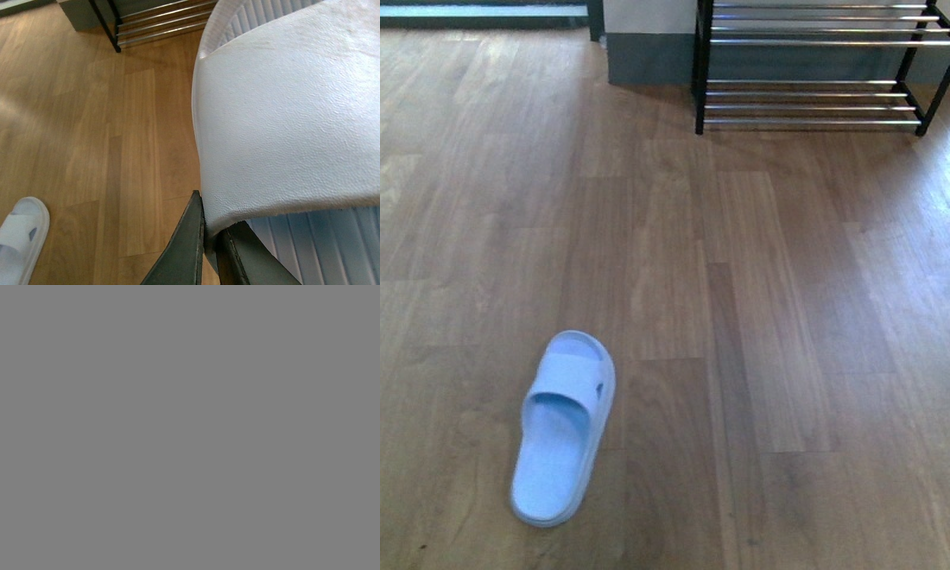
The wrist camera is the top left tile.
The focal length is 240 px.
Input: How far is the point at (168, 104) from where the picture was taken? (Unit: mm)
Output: About 675 mm.
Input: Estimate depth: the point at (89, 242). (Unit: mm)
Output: About 533 mm.
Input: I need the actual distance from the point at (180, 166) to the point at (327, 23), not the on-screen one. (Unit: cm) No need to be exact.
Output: About 52 cm.
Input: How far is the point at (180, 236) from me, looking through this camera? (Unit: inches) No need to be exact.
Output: About 3 in.
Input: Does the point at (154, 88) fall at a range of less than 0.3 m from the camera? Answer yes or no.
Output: No.
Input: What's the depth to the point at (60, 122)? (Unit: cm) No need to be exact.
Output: About 72 cm.
